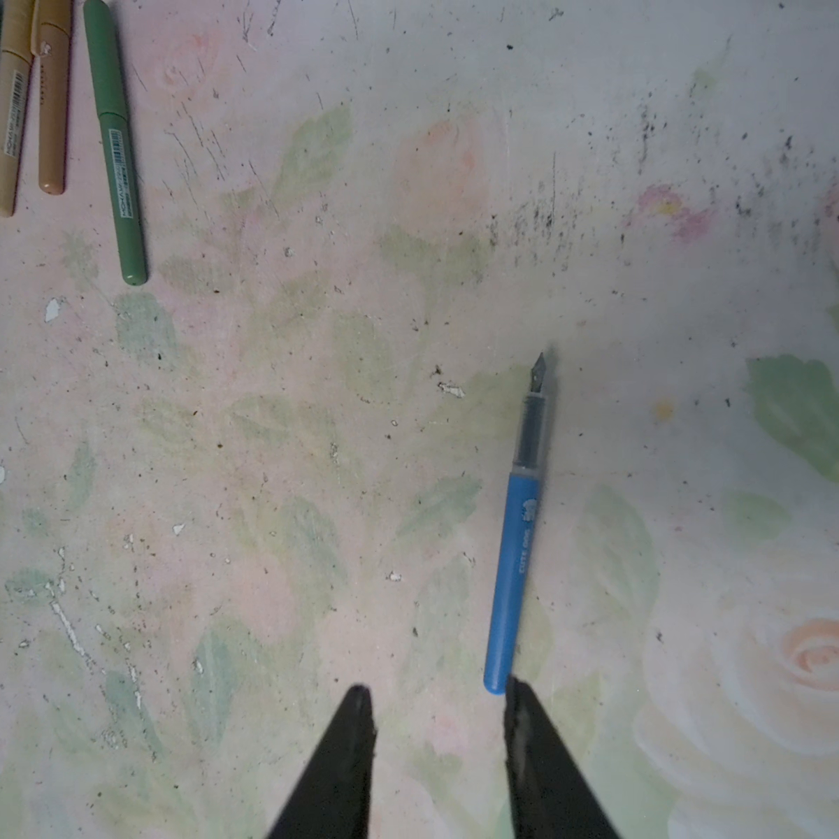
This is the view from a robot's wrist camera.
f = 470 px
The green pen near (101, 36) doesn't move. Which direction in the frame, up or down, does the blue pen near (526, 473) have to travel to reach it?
up
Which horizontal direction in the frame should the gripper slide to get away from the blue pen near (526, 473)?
left
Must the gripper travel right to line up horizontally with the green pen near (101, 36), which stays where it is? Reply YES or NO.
NO
